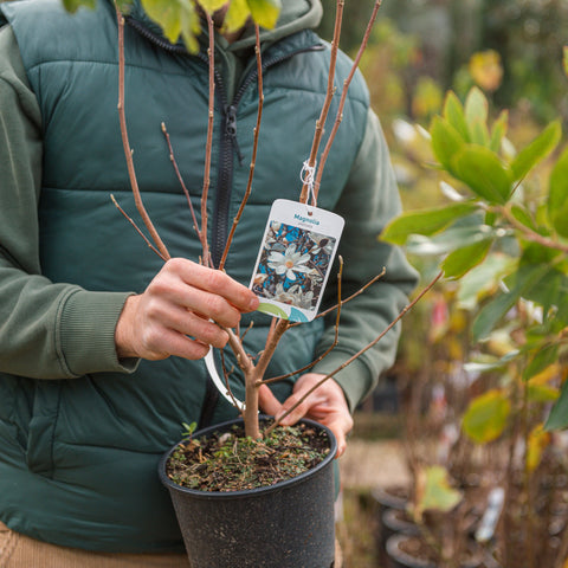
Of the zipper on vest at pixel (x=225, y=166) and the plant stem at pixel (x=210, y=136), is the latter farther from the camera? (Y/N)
N
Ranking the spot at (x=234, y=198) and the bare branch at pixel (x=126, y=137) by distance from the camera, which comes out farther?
spot at (x=234, y=198)
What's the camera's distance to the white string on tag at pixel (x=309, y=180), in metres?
1.115
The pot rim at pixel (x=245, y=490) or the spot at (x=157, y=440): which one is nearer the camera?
pot rim at pixel (x=245, y=490)
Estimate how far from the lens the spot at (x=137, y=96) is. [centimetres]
121.5
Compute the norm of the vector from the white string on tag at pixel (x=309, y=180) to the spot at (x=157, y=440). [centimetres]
38.1
